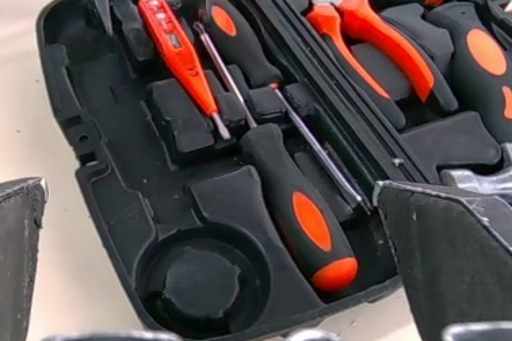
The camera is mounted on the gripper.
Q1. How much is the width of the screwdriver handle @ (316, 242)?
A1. roughly 25 mm

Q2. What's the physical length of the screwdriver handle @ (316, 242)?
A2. roughly 90 mm

